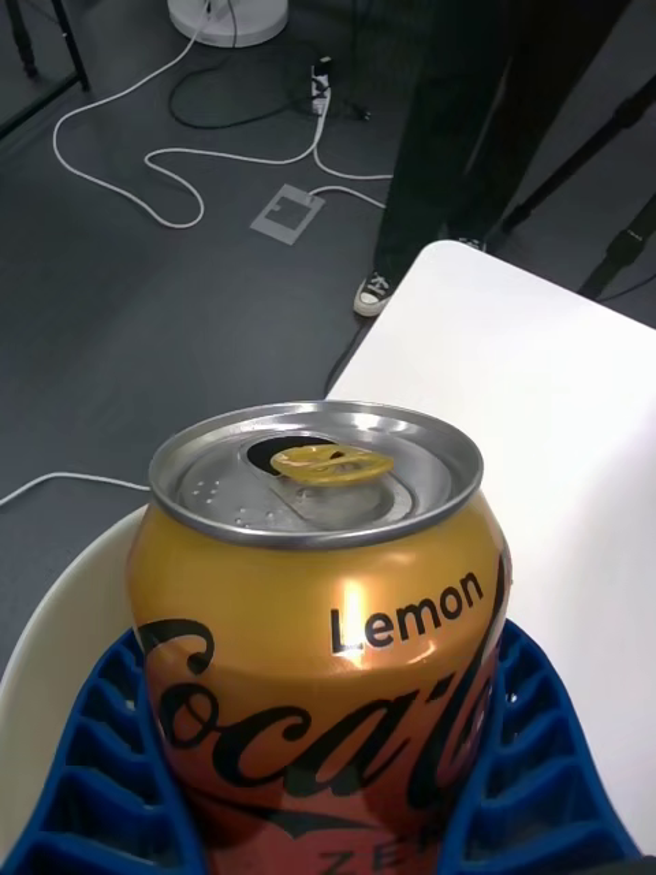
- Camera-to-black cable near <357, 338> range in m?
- 1.500 m
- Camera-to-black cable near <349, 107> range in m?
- 1.931 m
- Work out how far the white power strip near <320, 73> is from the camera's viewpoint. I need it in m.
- 1.957 m
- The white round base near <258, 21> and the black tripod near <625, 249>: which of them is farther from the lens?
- The white round base
